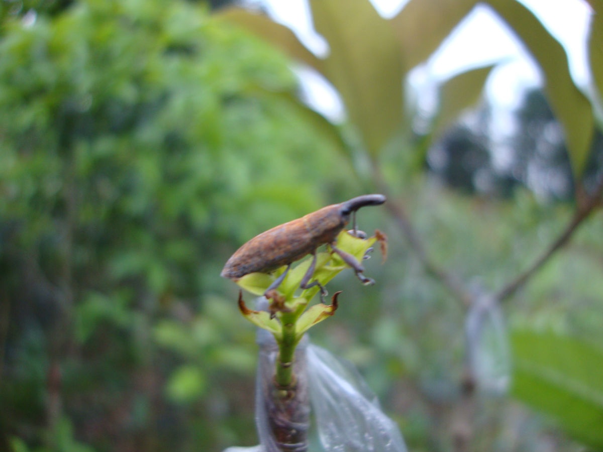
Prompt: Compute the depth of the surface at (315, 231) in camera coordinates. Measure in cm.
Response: about 5.8 centimetres

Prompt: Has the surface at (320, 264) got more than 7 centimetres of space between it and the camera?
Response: no

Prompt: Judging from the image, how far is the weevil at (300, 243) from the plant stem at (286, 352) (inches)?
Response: about 0.5 inches

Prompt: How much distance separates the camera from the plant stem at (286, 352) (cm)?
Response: about 5.3 centimetres

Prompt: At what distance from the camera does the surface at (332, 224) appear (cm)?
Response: about 5.9 centimetres

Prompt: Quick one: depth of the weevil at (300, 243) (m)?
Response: about 0.058 metres

